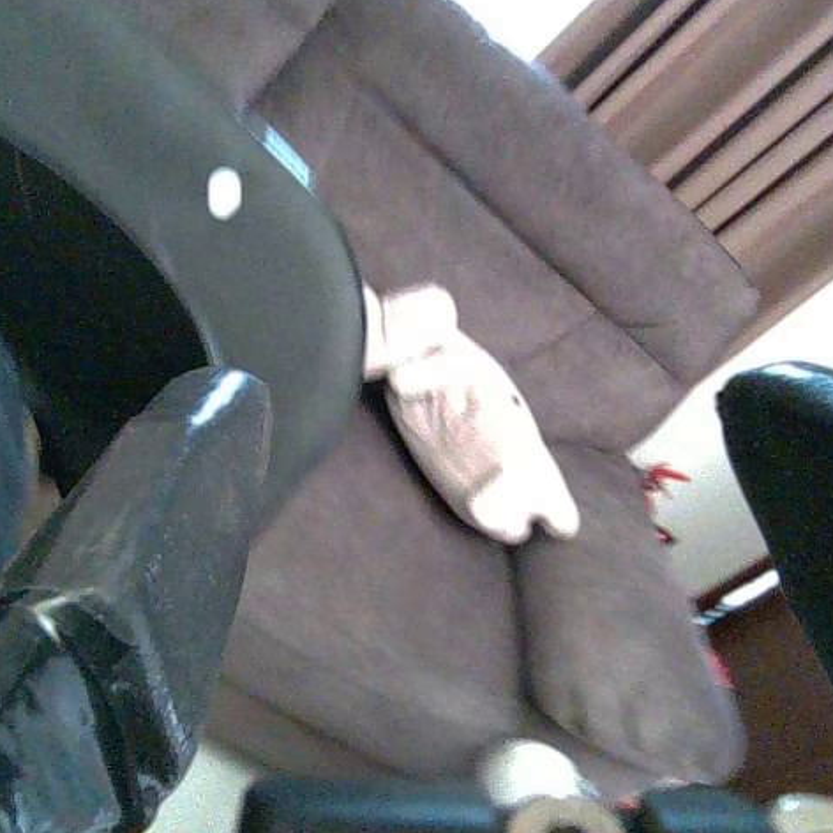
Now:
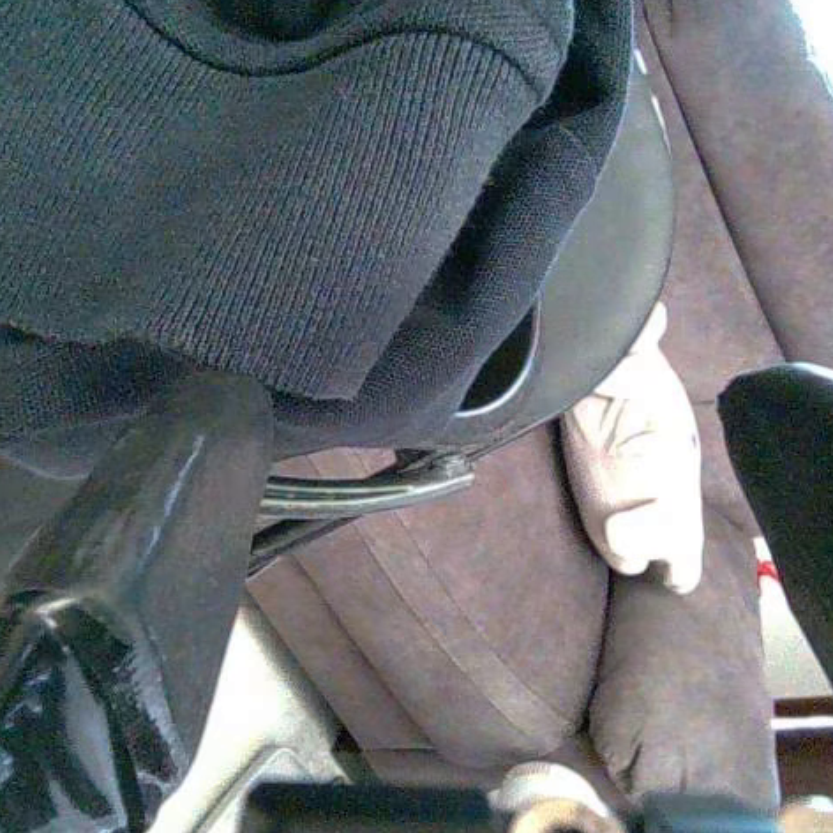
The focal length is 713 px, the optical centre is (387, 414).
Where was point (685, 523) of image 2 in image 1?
[542, 472]
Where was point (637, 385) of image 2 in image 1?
[451, 372]
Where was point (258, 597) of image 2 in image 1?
hidden
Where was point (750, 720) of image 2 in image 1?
[669, 621]
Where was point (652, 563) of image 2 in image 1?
[531, 522]
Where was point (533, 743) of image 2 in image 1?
[490, 733]
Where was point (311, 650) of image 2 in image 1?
[256, 743]
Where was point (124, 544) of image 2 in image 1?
on the gripper
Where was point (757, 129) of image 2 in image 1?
[466, 111]
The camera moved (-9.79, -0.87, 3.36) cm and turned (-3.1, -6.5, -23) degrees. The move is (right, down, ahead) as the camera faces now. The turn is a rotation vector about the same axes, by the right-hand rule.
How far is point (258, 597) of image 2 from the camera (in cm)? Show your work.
Same point in image 1: hidden, so can't triangulate
Depth by eye ≈ 79.9 cm
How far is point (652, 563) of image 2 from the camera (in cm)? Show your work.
Same point in image 1: (531, 522)
Lens distortion: small
Corrected for the turn = (531, 522) rotated by (3.1, 6.5, 23) degrees = (566, 551)
Parallax in x = 566 − 652 = -86 px
Pixels from centre = 566 − 387 = 179 px
Depth = (focal length × move right − pixels from centre × move ahead) ÷ parallax = (713 × (-9.79) − 179 × 3.36) ÷ (-86) = (-6980.27 − 601.44) ÷ (-86) = -7581.71 ÷ (-86) = 88.2 cm
